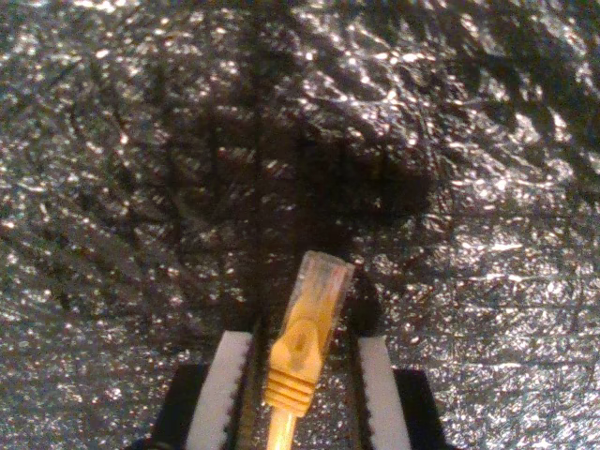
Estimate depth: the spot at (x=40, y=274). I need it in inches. ~5.1 in.
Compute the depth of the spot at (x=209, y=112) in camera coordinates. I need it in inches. ~4.6 in.
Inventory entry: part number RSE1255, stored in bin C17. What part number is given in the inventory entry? RSE1255
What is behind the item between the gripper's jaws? A shiny black textured sheet
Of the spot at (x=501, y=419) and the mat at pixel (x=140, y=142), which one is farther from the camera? The spot at (x=501, y=419).
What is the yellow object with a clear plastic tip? It is the plug end of a cable, and it looks like a network connector.
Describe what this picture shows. A yellow cable with a clear plug sits between two gripper jaws in front of a shiny, wrinkled black surface.
